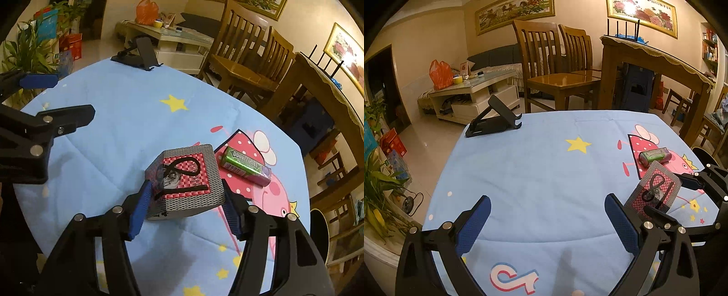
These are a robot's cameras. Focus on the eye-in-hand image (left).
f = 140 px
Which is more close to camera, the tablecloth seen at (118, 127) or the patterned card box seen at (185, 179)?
patterned card box
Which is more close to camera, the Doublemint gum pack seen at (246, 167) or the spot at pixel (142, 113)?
Doublemint gum pack seen at (246, 167)
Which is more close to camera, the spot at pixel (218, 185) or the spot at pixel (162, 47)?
spot at pixel (218, 185)
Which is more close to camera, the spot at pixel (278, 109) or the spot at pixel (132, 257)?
spot at pixel (132, 257)
